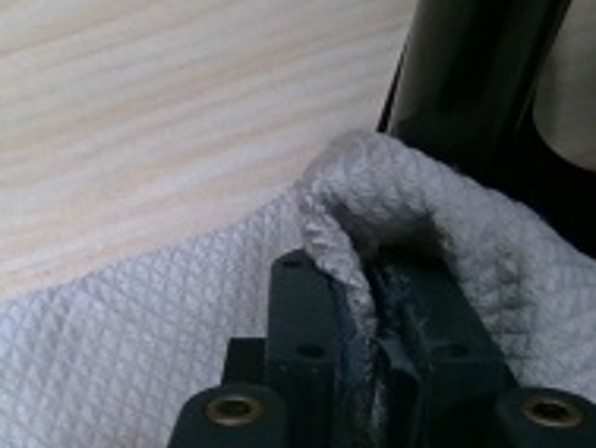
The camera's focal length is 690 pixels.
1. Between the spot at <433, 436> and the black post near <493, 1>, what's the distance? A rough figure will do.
6 centimeters
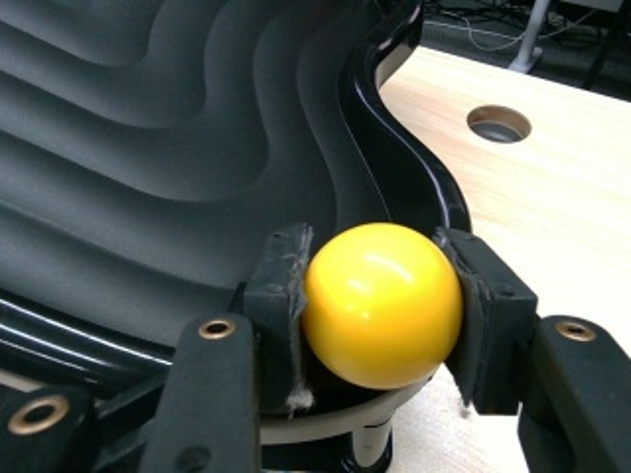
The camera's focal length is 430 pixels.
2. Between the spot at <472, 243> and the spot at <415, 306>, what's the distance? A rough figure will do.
3 centimeters
